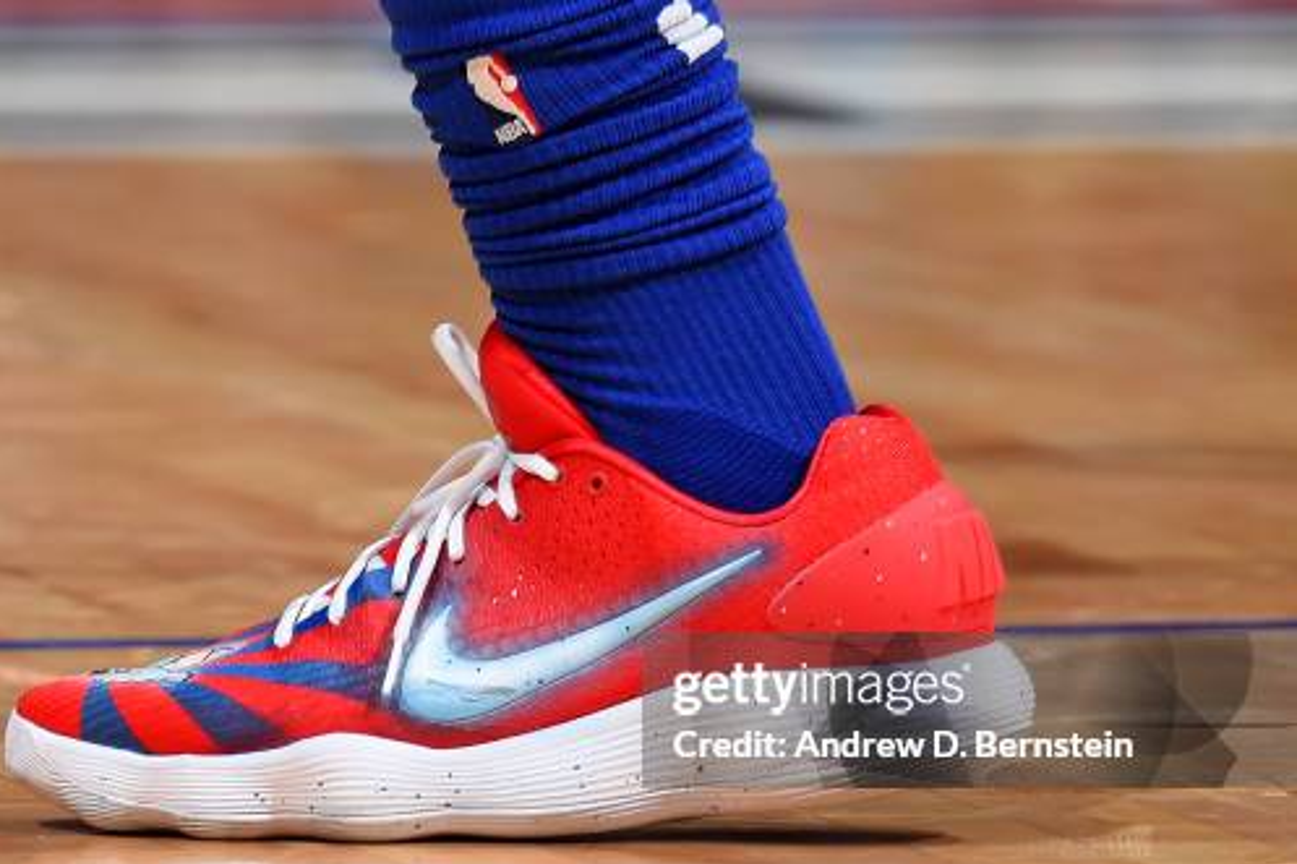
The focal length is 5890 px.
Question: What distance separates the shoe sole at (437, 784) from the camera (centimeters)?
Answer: 183.5 cm.

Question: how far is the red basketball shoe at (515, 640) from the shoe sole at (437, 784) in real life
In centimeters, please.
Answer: 5.2 cm.

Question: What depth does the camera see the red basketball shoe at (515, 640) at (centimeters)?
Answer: 184.7 cm.

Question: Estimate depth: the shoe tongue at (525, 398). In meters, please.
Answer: 1.851 m.

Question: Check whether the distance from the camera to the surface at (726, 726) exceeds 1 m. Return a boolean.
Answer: True

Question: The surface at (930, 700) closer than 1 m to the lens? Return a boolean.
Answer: False

